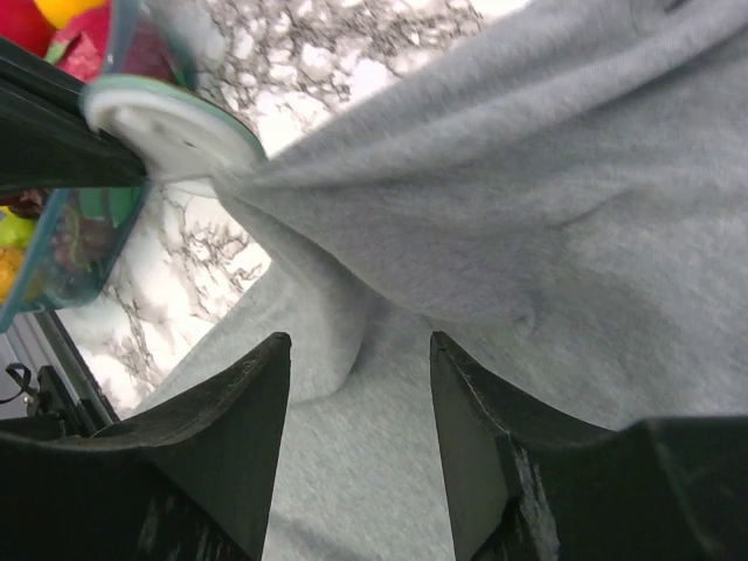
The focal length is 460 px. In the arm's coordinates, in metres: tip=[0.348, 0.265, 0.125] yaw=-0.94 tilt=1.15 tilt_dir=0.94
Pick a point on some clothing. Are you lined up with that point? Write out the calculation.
Clothing: pixel (535, 201)
Going straight down, the gripper lands at: (480, 351)
Offset right in the image ≈ 0.037 m
Offset up in the image ≈ 0.066 m
Image right, in the arm's axes = (cos(yaw), sin(yaw)) = (cos(-0.94), sin(-0.94)) = (0.590, -0.808)
Image up, in the arm's axes = (-sin(yaw), cos(yaw)) = (0.808, 0.590)
Move = offset right × image right + offset up × image up = 0.037 × (0.590, -0.808) + 0.066 × (0.808, 0.590) = (0.075, 0.009) m
Goal = tip + move = (0.348, 0.265) + (0.075, 0.009) = (0.423, 0.274) m
Distance to move = √(0.075² + 0.009²) = 0.076 m
Lined up (within 0.02 m)? 0.076 ≥ 0.02, so no
